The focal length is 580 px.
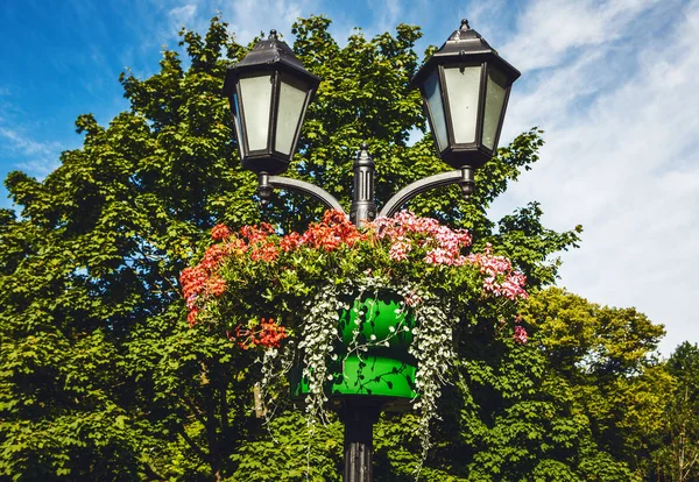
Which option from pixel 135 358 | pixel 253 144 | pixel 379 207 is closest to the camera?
pixel 253 144

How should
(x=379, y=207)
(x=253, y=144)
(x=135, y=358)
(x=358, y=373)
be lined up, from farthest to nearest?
(x=379, y=207), (x=135, y=358), (x=253, y=144), (x=358, y=373)

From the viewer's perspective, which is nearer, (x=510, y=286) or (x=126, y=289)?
(x=510, y=286)

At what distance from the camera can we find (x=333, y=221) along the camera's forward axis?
331 cm

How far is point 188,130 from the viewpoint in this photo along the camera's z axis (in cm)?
1412

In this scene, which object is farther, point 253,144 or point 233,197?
point 233,197

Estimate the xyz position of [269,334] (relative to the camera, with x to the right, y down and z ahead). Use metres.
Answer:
(-0.42, 0.49, 3.04)

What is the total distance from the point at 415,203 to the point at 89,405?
8.64 meters

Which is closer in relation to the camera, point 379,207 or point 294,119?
point 294,119

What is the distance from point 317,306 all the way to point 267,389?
1003mm

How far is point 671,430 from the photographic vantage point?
2797 centimetres

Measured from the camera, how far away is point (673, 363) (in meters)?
52.7

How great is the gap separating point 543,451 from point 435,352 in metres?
13.8

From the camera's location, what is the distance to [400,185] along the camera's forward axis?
45.4ft

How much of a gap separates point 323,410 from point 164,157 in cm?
1237

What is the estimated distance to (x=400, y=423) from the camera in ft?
45.4

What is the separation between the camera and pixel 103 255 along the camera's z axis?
12977mm

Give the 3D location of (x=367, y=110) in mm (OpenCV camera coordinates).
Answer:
(468, -3399, 15125)

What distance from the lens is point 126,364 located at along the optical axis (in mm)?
12867

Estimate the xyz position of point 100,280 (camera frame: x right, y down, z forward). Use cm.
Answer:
(-604, 95, 1416)

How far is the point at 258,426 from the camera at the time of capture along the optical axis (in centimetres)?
1462

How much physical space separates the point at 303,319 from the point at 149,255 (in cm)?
1248

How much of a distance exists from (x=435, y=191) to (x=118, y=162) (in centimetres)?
774
